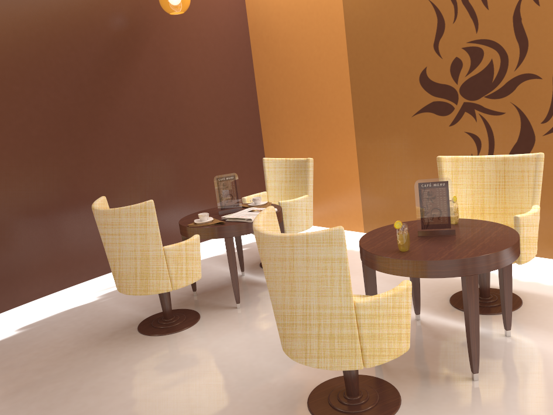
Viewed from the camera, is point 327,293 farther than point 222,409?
No

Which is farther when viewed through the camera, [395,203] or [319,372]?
[395,203]

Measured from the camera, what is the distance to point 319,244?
2116 millimetres

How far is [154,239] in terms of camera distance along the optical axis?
11.5ft

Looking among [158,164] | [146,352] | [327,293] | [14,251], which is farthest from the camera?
[158,164]

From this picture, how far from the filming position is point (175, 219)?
18.7ft

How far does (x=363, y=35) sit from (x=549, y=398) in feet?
11.7

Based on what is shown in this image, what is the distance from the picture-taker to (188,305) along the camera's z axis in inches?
169

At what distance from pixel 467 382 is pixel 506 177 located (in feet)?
5.34

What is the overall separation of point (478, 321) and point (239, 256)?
2611 millimetres

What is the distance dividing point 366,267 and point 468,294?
581 mm

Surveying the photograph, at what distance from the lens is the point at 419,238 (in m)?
2.99

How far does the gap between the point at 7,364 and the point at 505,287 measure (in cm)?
332

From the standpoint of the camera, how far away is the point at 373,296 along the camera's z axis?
2.24m

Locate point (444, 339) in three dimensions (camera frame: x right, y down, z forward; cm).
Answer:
(103, 81, 319)

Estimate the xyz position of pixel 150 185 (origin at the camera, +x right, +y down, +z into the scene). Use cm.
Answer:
(-133, -23, 546)

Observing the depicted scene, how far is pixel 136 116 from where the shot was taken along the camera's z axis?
17.4ft

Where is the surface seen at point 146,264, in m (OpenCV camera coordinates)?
(-0.89, 0.39, 3.54)

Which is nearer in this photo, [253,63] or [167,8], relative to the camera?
[167,8]

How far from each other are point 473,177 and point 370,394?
1914mm

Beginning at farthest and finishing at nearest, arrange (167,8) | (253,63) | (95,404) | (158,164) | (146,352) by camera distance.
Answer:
(253,63) > (158,164) > (167,8) > (146,352) > (95,404)

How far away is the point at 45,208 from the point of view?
4.68 meters

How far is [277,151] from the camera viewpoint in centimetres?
628
